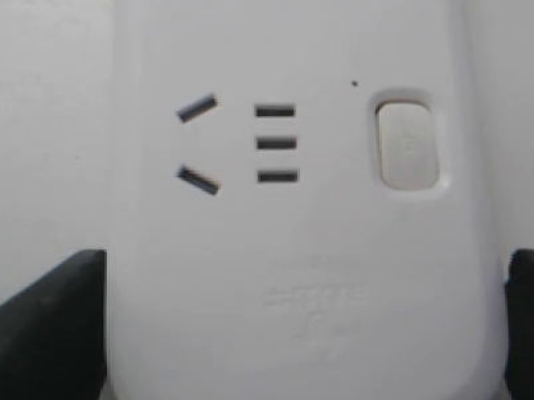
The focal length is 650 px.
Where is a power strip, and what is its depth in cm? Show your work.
Position in the image: (305, 275)
Edge pixels: (116, 154), (480, 154)
Size in pixels = 480 - 116 = 364 px
Physical size ≈ 6.9 cm
Distance from the camera = focal length * physical size / size in pixels = 650 * 6.9 / 364 = 12.3 cm
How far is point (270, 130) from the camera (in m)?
0.12
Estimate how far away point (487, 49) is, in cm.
16.5
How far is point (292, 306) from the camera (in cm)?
11.1
